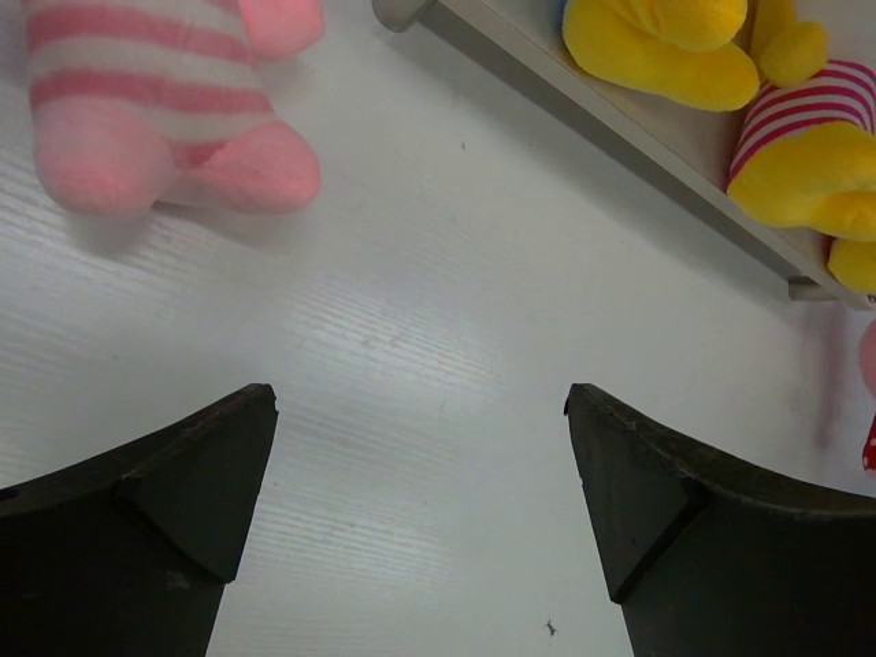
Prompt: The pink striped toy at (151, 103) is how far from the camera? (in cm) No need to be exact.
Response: 17 centimeters.

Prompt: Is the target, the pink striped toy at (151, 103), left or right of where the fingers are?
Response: Easy: left.

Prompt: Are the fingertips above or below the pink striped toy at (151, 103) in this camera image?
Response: In the camera image, the fingertips are below the pink striped toy at (151, 103).

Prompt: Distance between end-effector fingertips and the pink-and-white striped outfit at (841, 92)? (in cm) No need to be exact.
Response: I'd put it at 30 centimeters.

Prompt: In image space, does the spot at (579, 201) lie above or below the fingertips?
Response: The spot at (579, 201) appears above the fingertips in the photo.

